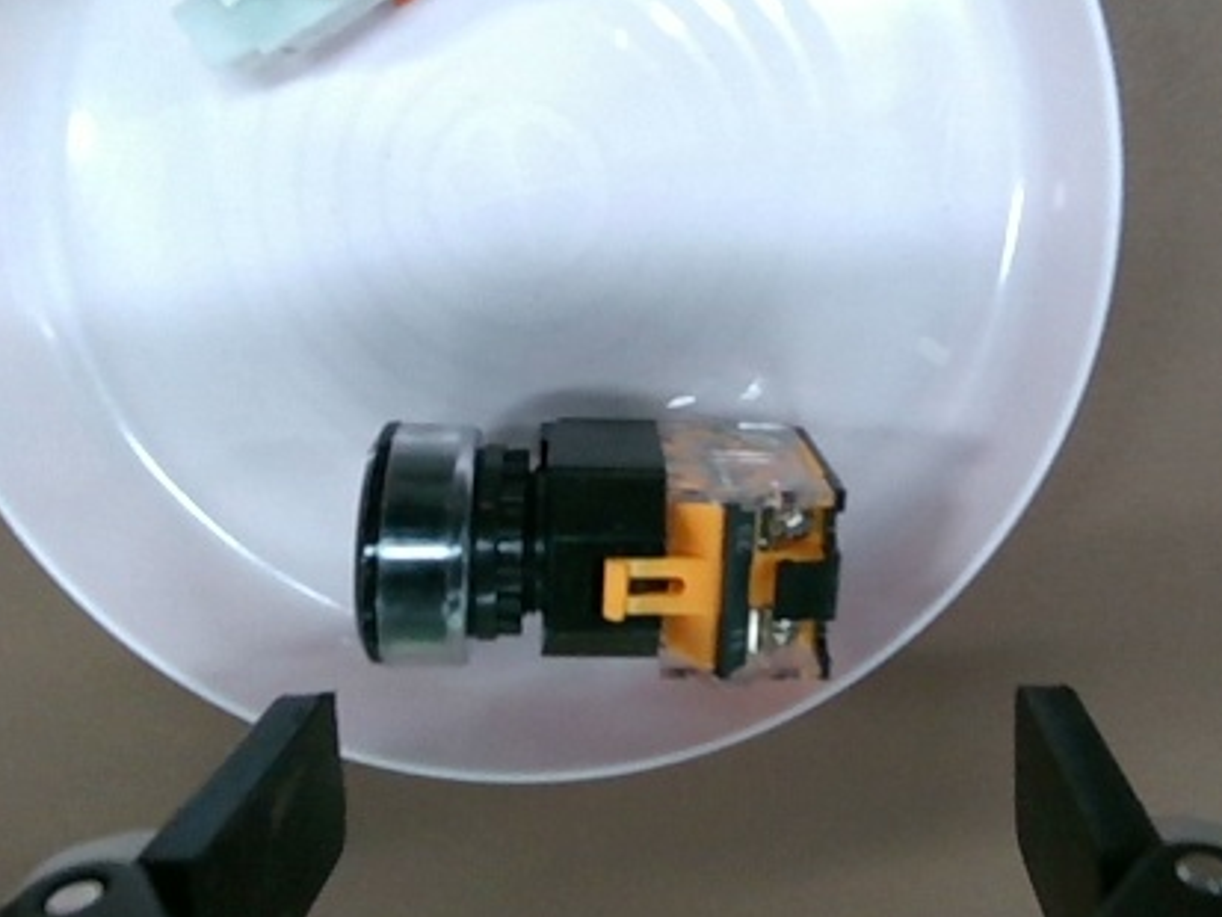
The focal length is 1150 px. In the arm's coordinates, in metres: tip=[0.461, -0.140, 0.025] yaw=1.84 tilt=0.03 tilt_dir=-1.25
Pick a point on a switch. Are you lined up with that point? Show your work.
Switch: at (602, 539)
Going straight down, the gripper lands at: (679, 697)
Error right in the image: about -0.009 m
Error up in the image: about 0.026 m
Image right, in the arm's axes = (cos(yaw), sin(yaw)) = (cos(1.84), sin(1.84)) = (-0.266, 0.964)
Image up, in the arm's axes = (-sin(yaw), cos(yaw)) = (-0.964, -0.266)
Move = error right * image right + error up * image up = -0.009 * (-0.266, 0.964) + 0.026 * (-0.964, -0.266) = (-0.023, -0.016) m
New position = tip + move = (0.461, -0.140) + (-0.023, -0.016) = (0.438, -0.156) m
Distance to move = sqrt((-0.023)^2 + (-0.016)^2) = 0.028 m
Lined up (within 0.02 m)? 0.028 >= 0.02, so no
